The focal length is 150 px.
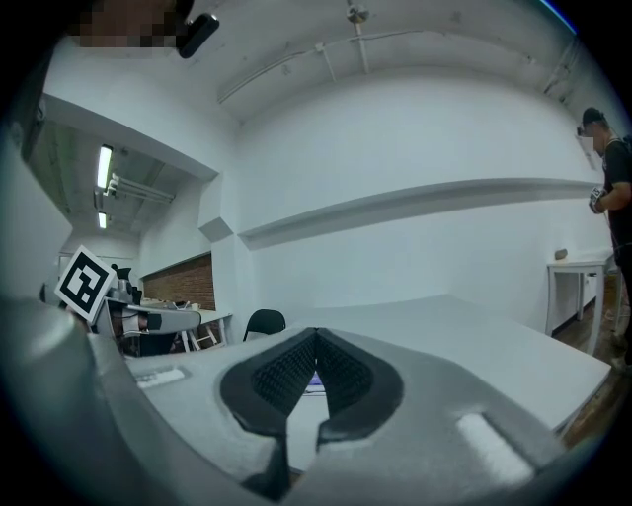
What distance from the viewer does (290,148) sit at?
44.31 inches

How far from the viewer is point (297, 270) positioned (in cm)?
117.3

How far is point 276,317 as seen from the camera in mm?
975

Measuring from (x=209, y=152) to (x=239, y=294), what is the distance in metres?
1.399

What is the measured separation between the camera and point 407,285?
0.890m

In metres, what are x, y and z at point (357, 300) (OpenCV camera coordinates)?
(0.270, 0.330, 0.998)

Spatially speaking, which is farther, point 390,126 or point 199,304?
point 199,304

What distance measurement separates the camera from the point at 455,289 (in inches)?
30.19

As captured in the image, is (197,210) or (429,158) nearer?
(429,158)

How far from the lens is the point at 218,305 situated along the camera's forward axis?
125.4cm

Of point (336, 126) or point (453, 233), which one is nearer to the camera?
point (453, 233)

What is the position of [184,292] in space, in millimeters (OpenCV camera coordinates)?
(-2177, 617, 1879)

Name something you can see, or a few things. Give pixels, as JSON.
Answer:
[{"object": "pack", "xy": [315, 382]}]

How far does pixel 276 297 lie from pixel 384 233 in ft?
3.262

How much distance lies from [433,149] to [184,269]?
10.850ft

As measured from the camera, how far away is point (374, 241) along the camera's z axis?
0.983m

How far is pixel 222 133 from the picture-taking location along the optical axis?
1.219m

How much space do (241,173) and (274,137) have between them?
48.0cm
